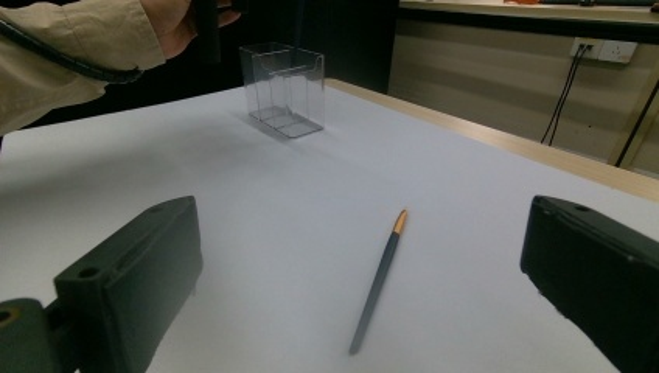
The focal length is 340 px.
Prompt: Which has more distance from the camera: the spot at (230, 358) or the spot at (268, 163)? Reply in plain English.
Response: The spot at (268, 163), by depth.

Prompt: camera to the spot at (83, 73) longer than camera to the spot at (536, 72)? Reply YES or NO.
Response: NO

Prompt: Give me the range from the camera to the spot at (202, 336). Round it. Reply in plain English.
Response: Its depth is about 0.21 m.

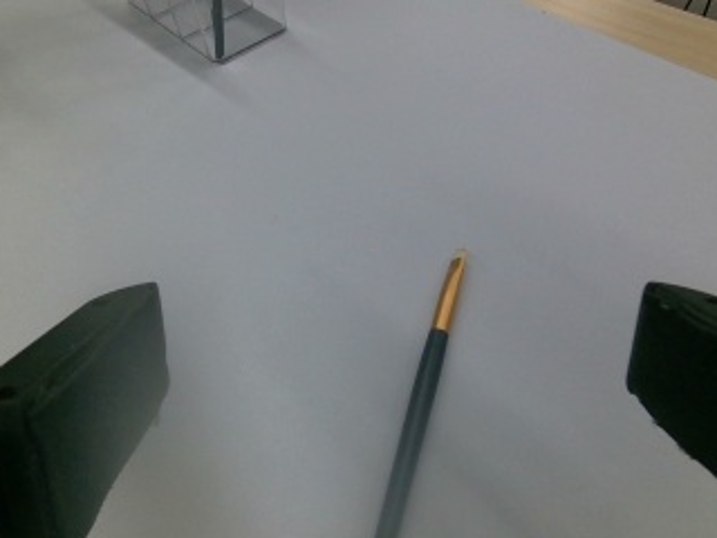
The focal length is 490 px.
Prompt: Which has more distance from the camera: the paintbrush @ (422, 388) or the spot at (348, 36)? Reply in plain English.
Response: The spot at (348, 36), by depth.

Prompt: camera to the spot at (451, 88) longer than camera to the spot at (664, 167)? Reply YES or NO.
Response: YES

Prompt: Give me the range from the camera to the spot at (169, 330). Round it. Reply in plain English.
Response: Its depth is about 0.19 m.

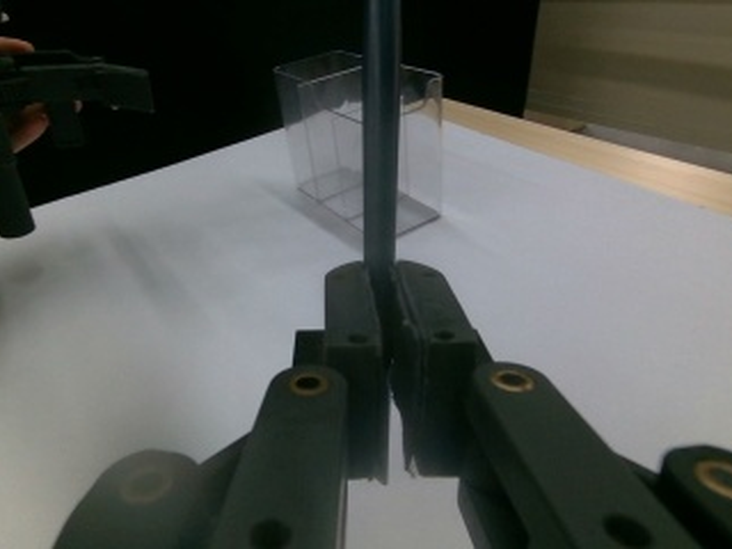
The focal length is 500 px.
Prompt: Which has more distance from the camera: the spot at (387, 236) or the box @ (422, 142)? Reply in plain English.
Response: The box @ (422, 142), by depth.

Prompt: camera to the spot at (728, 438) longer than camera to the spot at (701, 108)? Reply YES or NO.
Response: NO

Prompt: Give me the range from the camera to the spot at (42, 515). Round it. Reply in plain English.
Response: Its depth is about 0.20 m.

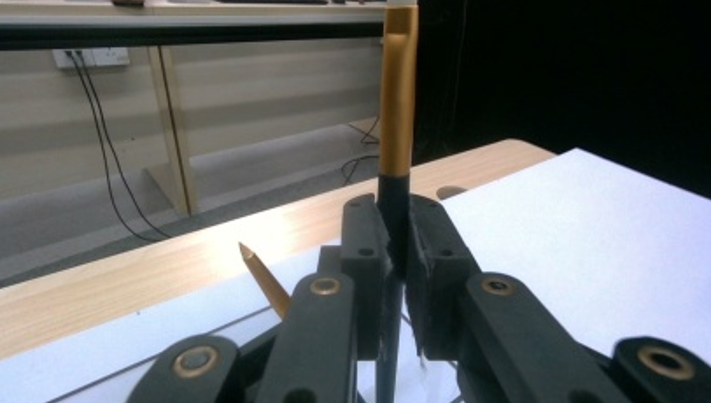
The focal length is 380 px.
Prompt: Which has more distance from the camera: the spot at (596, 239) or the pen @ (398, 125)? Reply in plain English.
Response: The spot at (596, 239), by depth.

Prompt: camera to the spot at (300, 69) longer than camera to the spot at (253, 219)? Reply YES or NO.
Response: YES

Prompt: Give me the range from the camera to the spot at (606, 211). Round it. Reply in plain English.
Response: Its depth is about 0.43 m.

